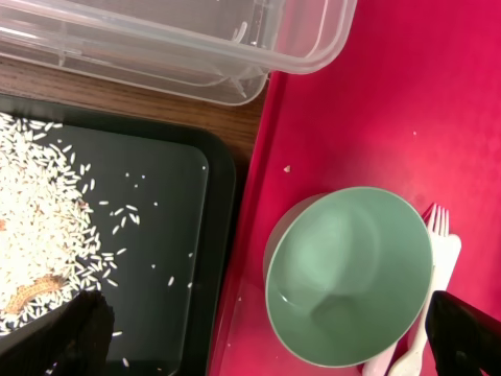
Work out how far left or right the pale green bowl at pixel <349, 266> is from the claw. 62 mm to the right, more or less.
Estimate the distance between the fingertips and the black tray at pixel <177, 155>. Around 142 mm, I'd say.
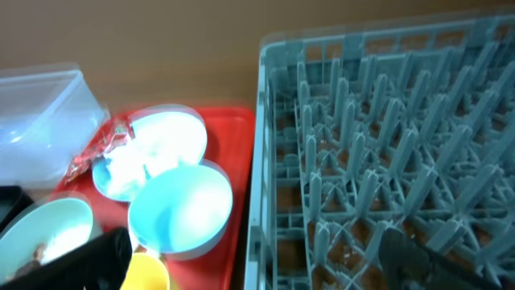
Work out how far left or right the red tray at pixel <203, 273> is from the claw. 60 mm to the left, more or less.
Estimate the distance between the fingertips and the bowl at pixel <181, 205>. Around 279 mm, I'd say.
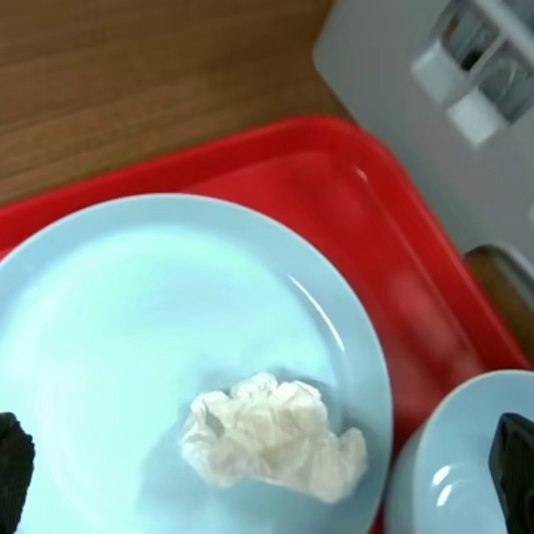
Work out how far left or right the red tray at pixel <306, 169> is from the claw. 25 mm to the right, more or less.
Estimate the distance between the fingertips and the tissue. Around 116 mm, I'd say.
